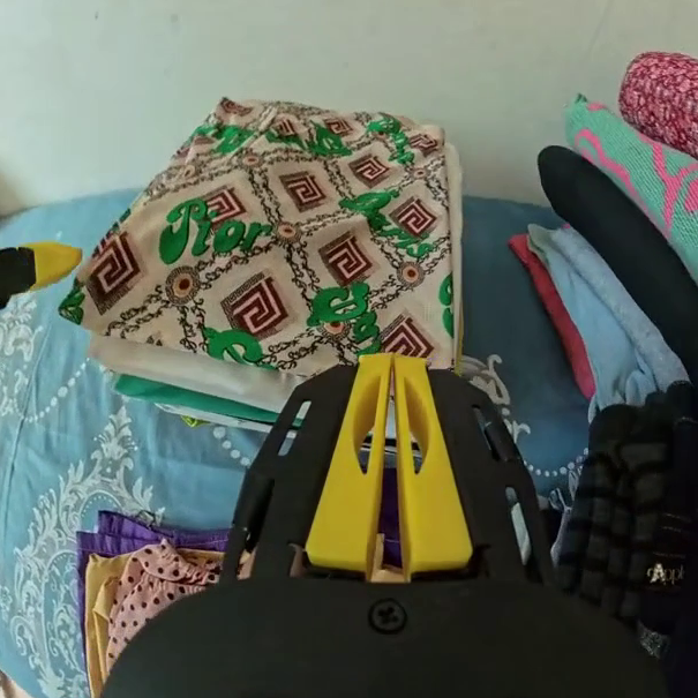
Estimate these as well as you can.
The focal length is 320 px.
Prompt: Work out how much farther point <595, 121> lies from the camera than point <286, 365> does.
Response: 51 millimeters

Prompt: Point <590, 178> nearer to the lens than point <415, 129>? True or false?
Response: true

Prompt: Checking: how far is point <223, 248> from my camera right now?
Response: 337 millimeters

